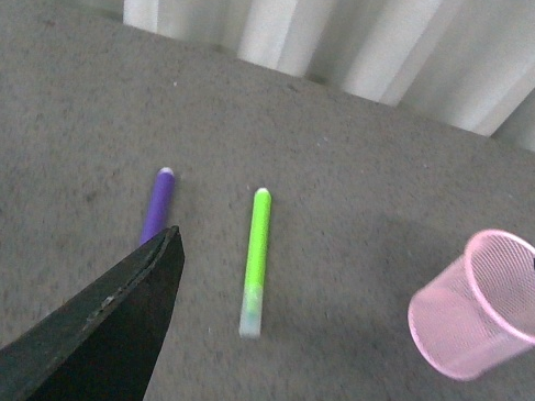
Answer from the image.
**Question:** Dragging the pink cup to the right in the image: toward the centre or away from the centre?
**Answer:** away from the centre

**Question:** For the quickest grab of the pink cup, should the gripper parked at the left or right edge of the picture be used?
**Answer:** right

